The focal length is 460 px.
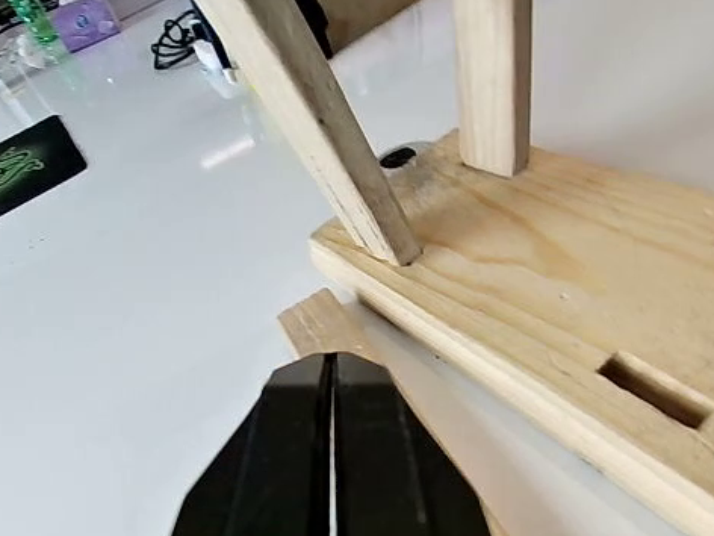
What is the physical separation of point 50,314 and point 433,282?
0.29 m

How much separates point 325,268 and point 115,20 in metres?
1.03

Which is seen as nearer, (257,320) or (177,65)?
(257,320)

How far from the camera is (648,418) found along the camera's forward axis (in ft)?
0.51

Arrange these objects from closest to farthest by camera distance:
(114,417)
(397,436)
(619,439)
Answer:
(397,436) → (619,439) → (114,417)

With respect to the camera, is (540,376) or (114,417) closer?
(540,376)

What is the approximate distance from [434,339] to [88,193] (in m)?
0.43

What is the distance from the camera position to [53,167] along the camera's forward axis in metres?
0.56

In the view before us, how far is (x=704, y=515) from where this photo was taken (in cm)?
13.7

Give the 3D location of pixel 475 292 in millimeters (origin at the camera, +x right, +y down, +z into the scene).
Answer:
(54, 12, 215)

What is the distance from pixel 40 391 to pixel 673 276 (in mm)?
346

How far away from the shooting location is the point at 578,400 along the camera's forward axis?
0.541ft

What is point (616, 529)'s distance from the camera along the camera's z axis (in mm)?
151

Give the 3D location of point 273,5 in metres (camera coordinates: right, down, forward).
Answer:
(-0.027, -0.082, 0.158)

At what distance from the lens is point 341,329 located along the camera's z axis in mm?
221

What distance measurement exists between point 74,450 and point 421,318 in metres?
0.20

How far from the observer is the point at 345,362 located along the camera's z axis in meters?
0.09

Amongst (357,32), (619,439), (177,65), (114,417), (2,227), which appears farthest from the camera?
(177,65)

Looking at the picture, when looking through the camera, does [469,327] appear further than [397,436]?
Yes

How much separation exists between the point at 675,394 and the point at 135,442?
24.1cm

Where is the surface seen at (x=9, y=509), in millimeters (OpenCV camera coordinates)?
(-178, 123, 209)

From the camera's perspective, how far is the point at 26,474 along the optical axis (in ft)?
0.73

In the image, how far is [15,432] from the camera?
0.25 metres
